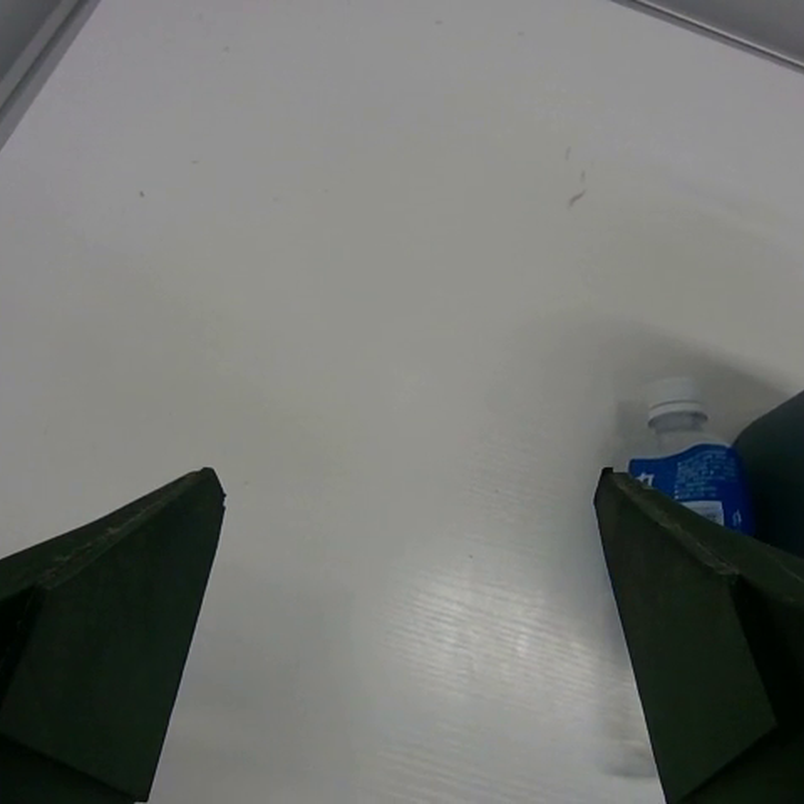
Need the left-right offset of the blue label near [700, 476] wrt the fingertips. Measure in cm. -> About 14.3 centimeters right, I think.
Would moving the gripper 8 centimeters in its pointing direction leave it still before the blue label near [700, 476]? -> Yes.
